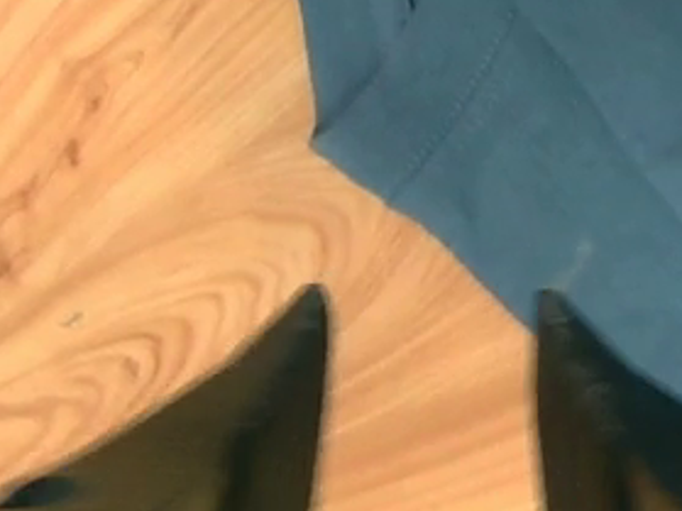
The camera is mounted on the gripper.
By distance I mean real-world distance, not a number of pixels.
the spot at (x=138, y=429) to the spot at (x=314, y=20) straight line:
0.163 meters
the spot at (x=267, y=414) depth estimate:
0.096 meters
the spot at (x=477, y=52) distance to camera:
0.218 meters
